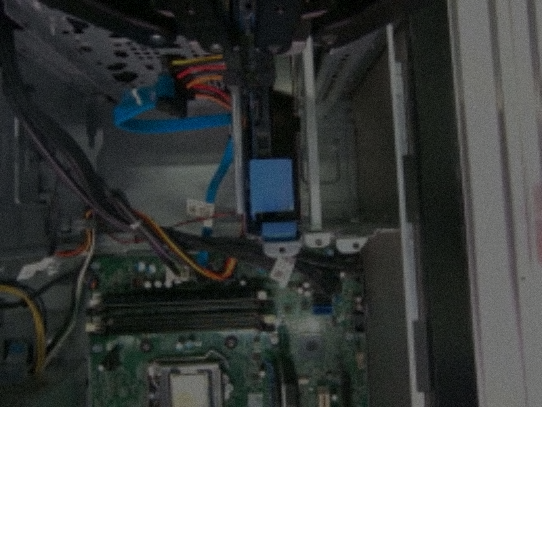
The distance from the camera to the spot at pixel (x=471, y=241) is 32.6 centimetres.
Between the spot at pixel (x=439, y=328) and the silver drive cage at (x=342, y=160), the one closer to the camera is the spot at pixel (x=439, y=328).
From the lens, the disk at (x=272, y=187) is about 16.5 centimetres away.
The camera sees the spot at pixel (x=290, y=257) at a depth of 23.9 centimetres.
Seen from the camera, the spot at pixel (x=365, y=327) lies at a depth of 29.5 centimetres.
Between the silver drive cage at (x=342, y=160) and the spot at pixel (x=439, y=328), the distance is 19.9 centimetres.
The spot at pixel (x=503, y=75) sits 33.6 centimetres from the camera.
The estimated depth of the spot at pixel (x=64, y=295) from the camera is 30.7 centimetres.
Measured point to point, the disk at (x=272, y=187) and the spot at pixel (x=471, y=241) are 25.6 centimetres apart.
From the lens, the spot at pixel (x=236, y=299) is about 28.6 centimetres away.
